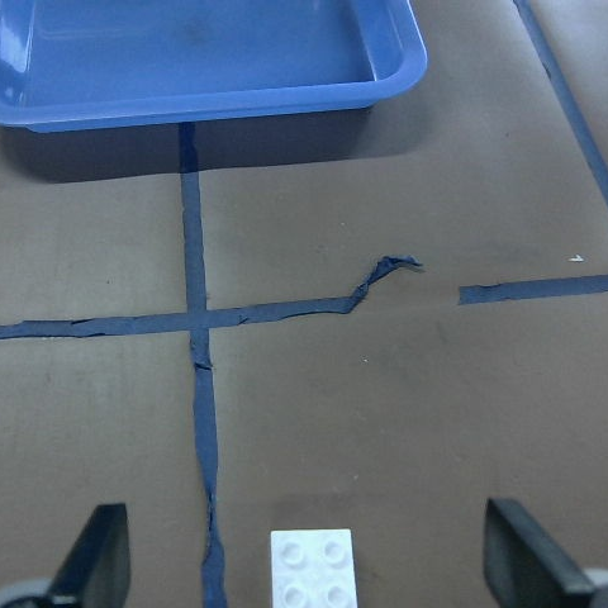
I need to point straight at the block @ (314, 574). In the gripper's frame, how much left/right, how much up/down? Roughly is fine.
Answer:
Right 1 cm and down 5 cm.
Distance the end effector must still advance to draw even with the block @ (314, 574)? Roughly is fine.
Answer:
6 cm.
